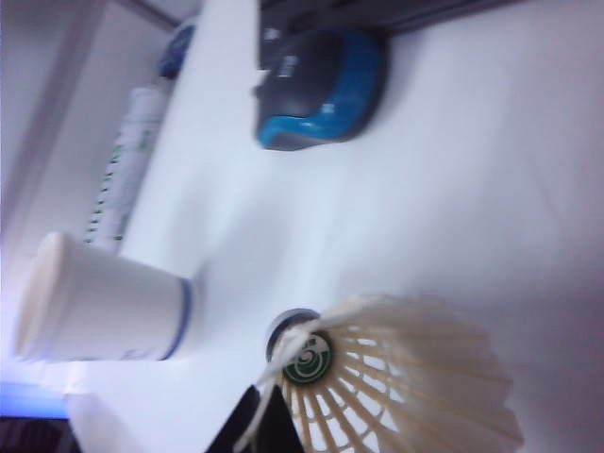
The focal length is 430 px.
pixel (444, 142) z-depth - 17cm
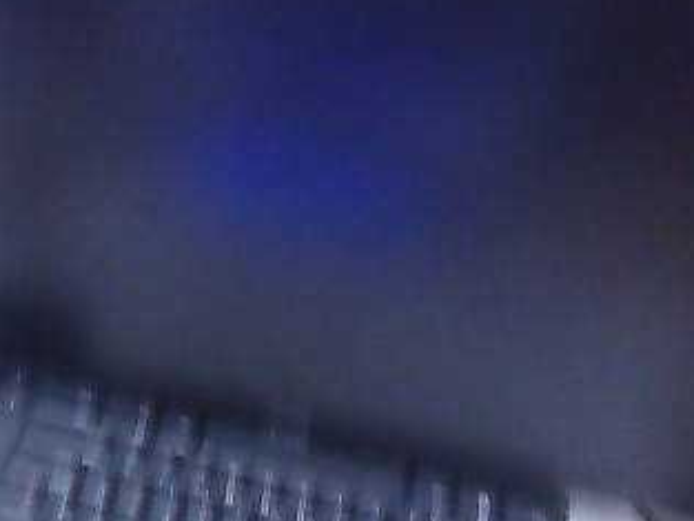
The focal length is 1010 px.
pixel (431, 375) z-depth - 47cm
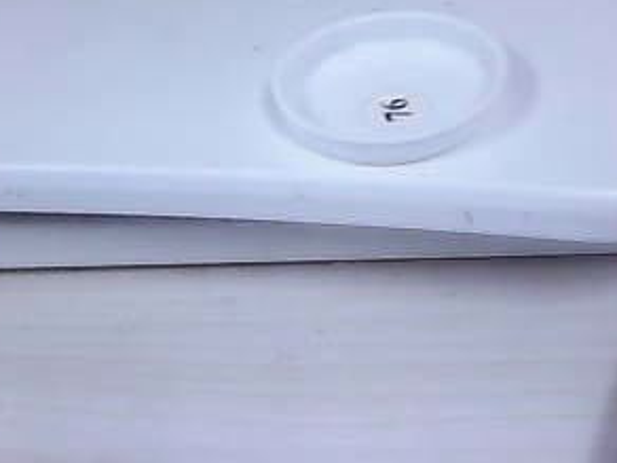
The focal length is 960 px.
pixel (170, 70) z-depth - 30cm
